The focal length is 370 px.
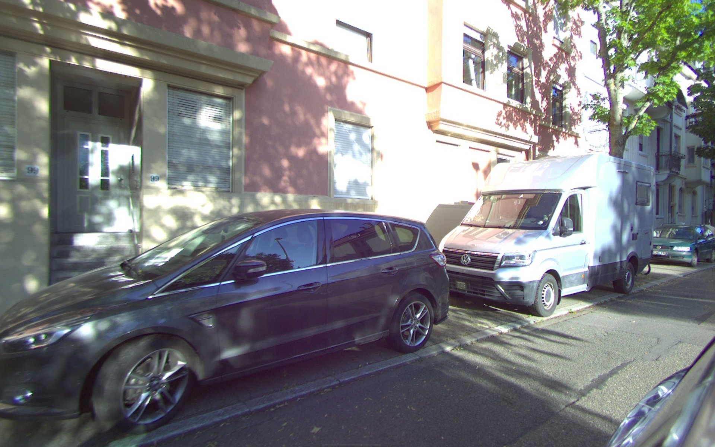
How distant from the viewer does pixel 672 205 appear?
76.5 feet

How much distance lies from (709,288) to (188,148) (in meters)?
11.5

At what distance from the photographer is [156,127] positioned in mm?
6236

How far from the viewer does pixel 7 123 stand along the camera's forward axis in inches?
206

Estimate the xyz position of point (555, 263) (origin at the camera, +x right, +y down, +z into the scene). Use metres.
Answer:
(3.36, 0.70, 6.12)

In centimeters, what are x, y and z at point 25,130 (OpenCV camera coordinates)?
(-465, -122, 526)

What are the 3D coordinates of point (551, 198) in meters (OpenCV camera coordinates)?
(4.13, -0.42, 7.67)

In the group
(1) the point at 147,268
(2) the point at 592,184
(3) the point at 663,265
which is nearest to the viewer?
(1) the point at 147,268

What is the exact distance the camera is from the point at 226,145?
23.1 ft

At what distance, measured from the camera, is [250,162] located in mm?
7179

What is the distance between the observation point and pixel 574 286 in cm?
663

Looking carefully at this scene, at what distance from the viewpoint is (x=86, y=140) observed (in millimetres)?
7334

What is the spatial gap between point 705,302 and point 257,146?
8.99 meters

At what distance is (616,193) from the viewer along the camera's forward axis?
7.54m

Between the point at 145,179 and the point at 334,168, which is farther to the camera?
the point at 334,168

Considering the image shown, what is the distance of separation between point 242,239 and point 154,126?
414 centimetres

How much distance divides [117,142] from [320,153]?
13.7ft

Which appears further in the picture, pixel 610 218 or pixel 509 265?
pixel 610 218

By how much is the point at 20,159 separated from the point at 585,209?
926 centimetres

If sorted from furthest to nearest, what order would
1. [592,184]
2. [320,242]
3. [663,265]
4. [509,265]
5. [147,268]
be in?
[663,265] > [592,184] > [509,265] > [320,242] > [147,268]

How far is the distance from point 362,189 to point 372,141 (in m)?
1.20

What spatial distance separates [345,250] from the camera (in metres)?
3.82
